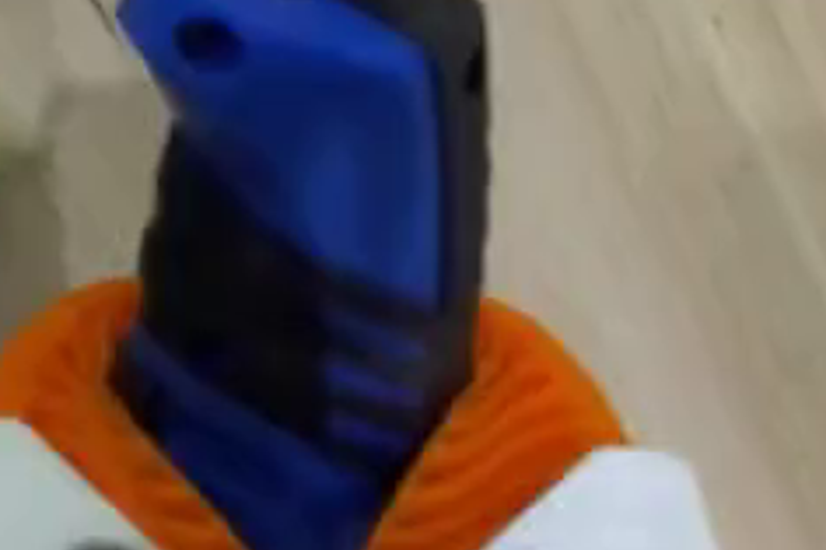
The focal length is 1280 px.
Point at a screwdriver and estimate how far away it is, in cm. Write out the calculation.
Pixel: (299, 243)
Edges: (135, 313), (478, 320)
Size in pixels = √((478 − 135)² + (320 − 313)²) = 343 px
Physical size ≈ 4.4 cm
Depth = focal length × physical size ÷ size in pixels = 1280 × 4.4 ÷ 343 = 16.4 cm
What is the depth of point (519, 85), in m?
0.433
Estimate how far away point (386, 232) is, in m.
0.153
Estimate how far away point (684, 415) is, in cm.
46.5
